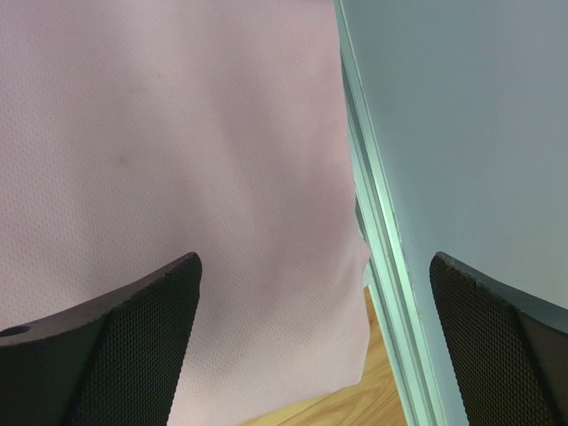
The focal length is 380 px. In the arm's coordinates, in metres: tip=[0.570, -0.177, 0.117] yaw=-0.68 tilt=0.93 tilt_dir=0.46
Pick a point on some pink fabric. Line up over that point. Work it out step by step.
Pink fabric: at (147, 141)
Spot straight below the gripper: (260, 237)
Error right in the picture ≈ -0.055 m
Error up in the picture ≈ 0.048 m
Picture right, in the arm's axes = (cos(yaw), sin(yaw)) = (cos(-0.68), sin(-0.68)) = (0.778, -0.629)
Picture up, in the arm's axes = (-sin(yaw), cos(yaw)) = (0.629, 0.778)
Move = error right · picture right + error up · picture up = -0.055 · (0.778, -0.629) + 0.048 · (0.629, 0.778) = (-0.013, 0.072) m
New position = tip + move = (0.570, -0.177) + (-0.013, 0.072) = (0.557, -0.105) m
Length of the move = √((-0.013)² + 0.072²) = 0.073 m
Lined up already (within 0.02 m)? 0.073 ≥ 0.02, so no
